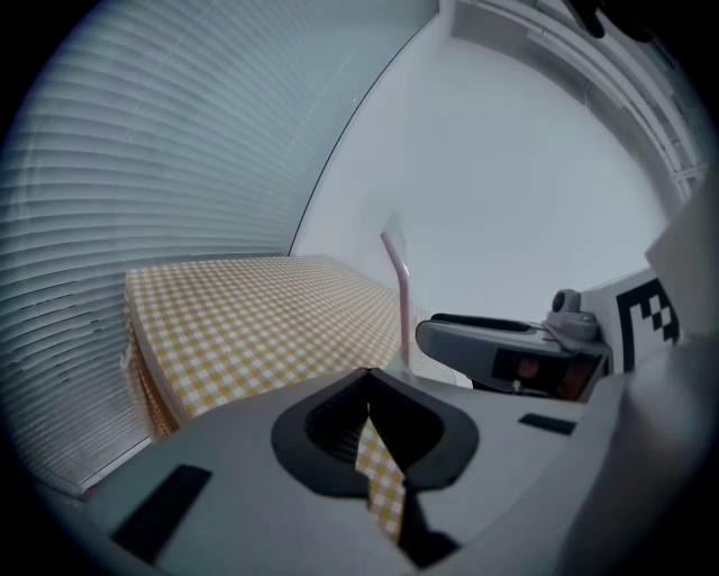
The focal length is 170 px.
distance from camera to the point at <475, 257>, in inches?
25 inches

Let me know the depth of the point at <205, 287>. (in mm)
241 millimeters

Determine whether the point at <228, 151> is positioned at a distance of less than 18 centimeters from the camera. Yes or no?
No

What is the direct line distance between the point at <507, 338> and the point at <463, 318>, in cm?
6 centimeters

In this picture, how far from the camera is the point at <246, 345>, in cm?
20 centimeters

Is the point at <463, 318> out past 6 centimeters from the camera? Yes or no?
Yes

